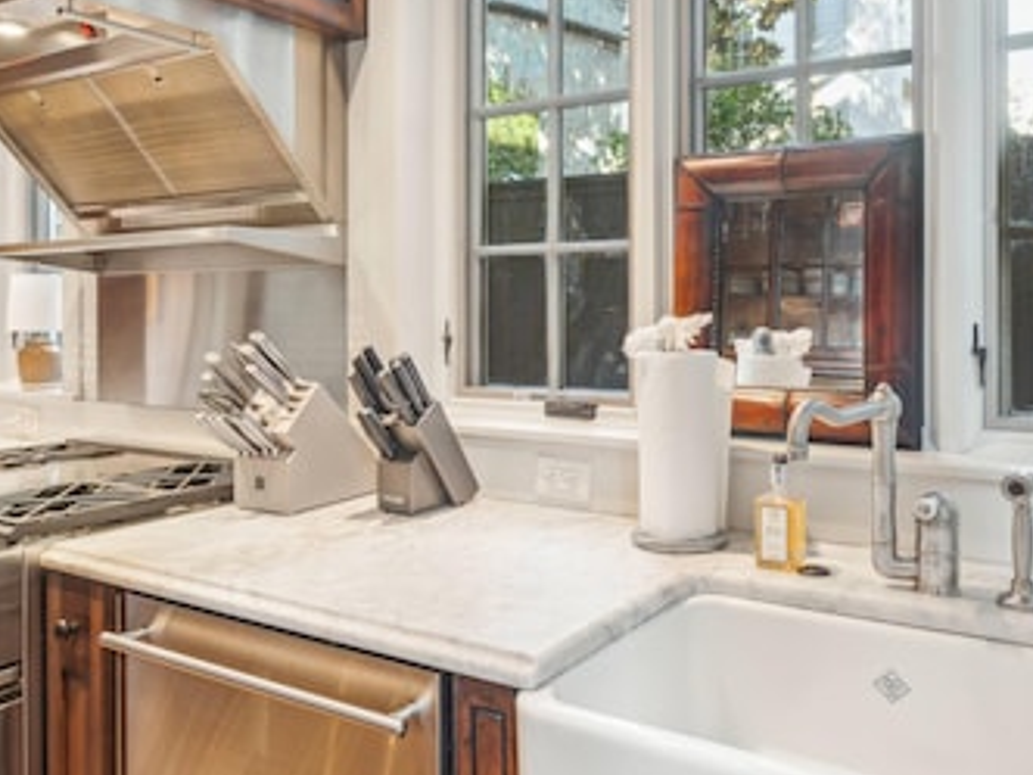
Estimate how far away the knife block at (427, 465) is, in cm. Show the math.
Endpoints: (435, 401), (434, 510)
Actual span ≈ 20.6 cm
Span in the image = √((435 - 434)² + (510 - 401)²) = 109 px
Focal length ≈ 970 px
Depth = focal length × actual span / span in the image = 970 × 20.6 / 109 = 183.3 cm
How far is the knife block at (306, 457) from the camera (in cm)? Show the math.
Endpoints: (232, 462), (375, 462)
Actual span ≈ 27.7 cm
Span in the image = 375 - 232 = 143 px
Depth = focal length × actual span / span in the image = 970 × 27.7 / 143 = 187.9 cm
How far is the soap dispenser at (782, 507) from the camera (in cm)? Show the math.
Endpoints: (781, 452), (781, 571)
Actual span ≈ 18.0 cm
Span in the image = 571 - 452 = 119 px
Depth = focal length × actual span / span in the image = 970 × 18.0 / 119 = 146.7 cm
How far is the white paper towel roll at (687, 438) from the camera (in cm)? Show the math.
Endpoints: (680, 350), (684, 551)
Actual span ≈ 32.8 cm
Span in the image = √((684 - 680)² + (551 - 350)²) = 201 px
Depth = focal length × actual span / span in the image = 970 × 32.8 / 201 = 158.3 cm
